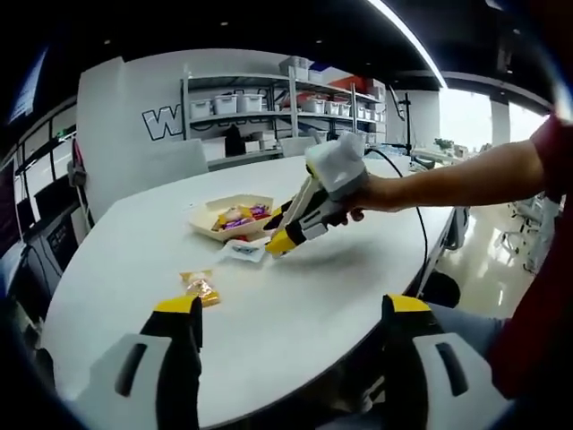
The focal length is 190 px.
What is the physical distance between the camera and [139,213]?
1.809ft

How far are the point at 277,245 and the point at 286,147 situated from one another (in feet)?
4.41

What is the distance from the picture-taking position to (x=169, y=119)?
6.517ft

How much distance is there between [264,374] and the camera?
5.22 inches

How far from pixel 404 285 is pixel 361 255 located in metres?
0.09

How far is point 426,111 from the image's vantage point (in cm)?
371.7

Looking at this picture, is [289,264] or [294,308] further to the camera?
[289,264]

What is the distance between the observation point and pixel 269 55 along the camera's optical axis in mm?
2414

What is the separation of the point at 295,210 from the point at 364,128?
4.51 m

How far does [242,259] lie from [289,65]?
3.11 meters

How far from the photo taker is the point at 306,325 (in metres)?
0.19

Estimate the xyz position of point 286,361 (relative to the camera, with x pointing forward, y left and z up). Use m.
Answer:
(0.147, 0.004, -0.146)

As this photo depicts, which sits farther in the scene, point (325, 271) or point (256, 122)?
point (256, 122)

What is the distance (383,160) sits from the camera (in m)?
1.21

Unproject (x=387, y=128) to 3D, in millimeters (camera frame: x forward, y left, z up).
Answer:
(4329, -2653, 2371)

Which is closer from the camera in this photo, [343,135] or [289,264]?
[343,135]

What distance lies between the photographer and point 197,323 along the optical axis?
3.18 inches

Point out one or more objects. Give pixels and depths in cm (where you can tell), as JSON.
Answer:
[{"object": "yellow snack", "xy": [199, 285], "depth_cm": 22.8}, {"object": "clear packet", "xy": [242, 253]}, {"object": "table", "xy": [296, 305], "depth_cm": 21.7}, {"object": "tray", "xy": [209, 228]}]
